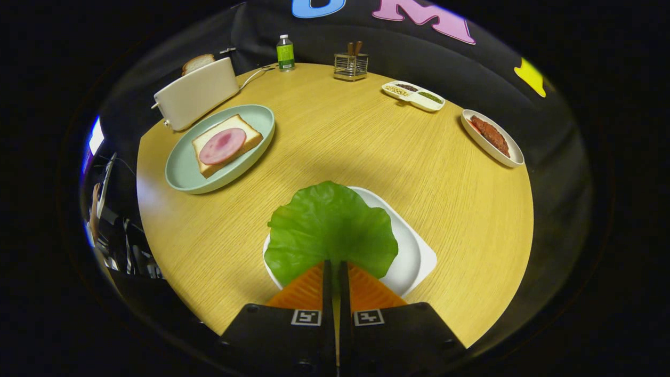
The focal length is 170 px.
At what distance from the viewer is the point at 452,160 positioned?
0.251 metres

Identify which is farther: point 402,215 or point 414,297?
point 402,215

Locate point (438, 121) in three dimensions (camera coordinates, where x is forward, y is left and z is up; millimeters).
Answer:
(323, -236, 179)

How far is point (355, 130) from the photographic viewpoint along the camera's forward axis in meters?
0.290

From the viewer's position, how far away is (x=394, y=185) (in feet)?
0.731

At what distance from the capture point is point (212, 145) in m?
0.224

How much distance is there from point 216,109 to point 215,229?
1.308 ft

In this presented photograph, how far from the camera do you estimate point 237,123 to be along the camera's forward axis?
25.0cm

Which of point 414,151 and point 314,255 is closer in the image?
point 314,255

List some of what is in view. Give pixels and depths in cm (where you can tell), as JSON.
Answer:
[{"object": "lettuce leaf", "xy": [331, 232], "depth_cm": 14.9}, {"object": "pale green plate", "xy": [192, 176], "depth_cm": 21.4}, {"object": "white tray", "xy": [413, 253]}]

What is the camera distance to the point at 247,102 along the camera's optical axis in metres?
0.373

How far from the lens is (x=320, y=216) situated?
15.5 centimetres

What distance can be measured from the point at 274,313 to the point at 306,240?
8.8cm

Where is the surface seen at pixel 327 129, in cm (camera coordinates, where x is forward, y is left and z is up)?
(29.1, 1.3, 11.8)

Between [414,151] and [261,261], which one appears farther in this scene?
[414,151]

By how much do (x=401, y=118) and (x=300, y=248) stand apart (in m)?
0.334

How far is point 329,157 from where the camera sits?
0.252m

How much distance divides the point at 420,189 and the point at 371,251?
13.1 centimetres
